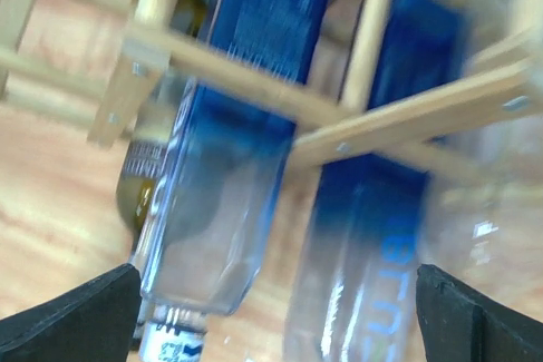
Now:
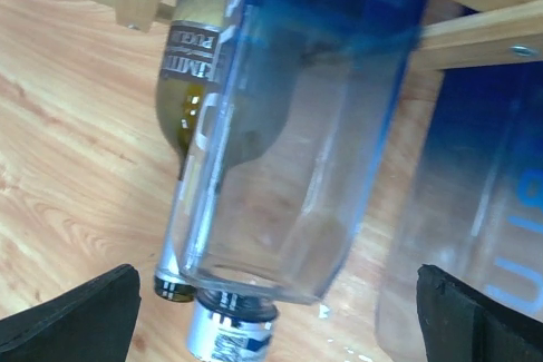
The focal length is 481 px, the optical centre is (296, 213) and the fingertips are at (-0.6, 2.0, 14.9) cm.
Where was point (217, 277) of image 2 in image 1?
[167, 298]
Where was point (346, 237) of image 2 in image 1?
[250, 272]
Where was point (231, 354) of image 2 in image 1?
[172, 357]
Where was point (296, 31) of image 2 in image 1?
[220, 147]
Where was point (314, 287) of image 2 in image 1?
[232, 302]
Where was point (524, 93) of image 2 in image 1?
[364, 181]
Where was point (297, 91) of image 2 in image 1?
[223, 190]
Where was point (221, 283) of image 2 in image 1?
[169, 301]
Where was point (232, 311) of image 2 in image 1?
[175, 323]
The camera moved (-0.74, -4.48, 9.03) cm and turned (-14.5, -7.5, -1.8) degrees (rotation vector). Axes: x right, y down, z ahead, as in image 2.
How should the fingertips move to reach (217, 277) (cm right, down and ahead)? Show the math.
In image 1: (167, 298)
Lens distortion: small
With the camera's turn undone = (167, 298) rotated by (14.5, 7.5, 1.8) degrees = (233, 172)
Parallax in y = 172 - 277 = -105 px
Pixels from centre = 172 - 213 = -41 px
Depth = (focal length * move down - pixels from centre * move ahead) / parallax = (481 * (-4.48) - (-41) * 9.03) / (-105) = (-2154.88 - (-370.23)) / (-105) = -1784.65 / (-105) = 17.0 cm
Right of the camera = (x - centre x) * depth / focal length = (217 - 296) * 17.0 / 481 = -2.8 cm
Down from the camera = (y - centre y) * depth / focal length = (277 - 213) * 17.0 / 481 = 2.3 cm
Offset = (right, down, depth) - fingertips = (-2.8, 2.3, 17.0) - (-0.6, 2.0, 14.9) = (-2.2, 0.3, 2.1) cm
Between the fingers? no
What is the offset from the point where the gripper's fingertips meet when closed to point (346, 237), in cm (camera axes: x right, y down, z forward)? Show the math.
In image 1: (250, 272)
Lens distortion: small
With the camera's turn undone = (250, 272) rotated by (14.5, 7.5, 1.8) degrees = (314, 149)
Parallax in y = 149 - 237 = -88 px
Pixels from centre = 149 - 213 = -64 px
Depth = (focal length * move down - pixels from centre * move ahead) / parallax = (481 * (-4.48) - (-64) * 9.03) / (-88) = (-2154.88 - (-577.92)) / (-88) = -1576.96 / (-88) = 17.9 cm
Right of the camera = (x - centre x) * depth / focal length = (346 - 296) * 17.9 / 481 = 1.9 cm
Down from the camera = (y - centre y) * depth / focal length = (237 - 213) * 17.9 / 481 = 0.9 cm
Offset = (right, down, depth) - fingertips = (1.9, 0.9, 17.9) - (-0.6, 2.0, 14.9) = (2.5, -1.1, 3.0) cm
Between the fingers? no
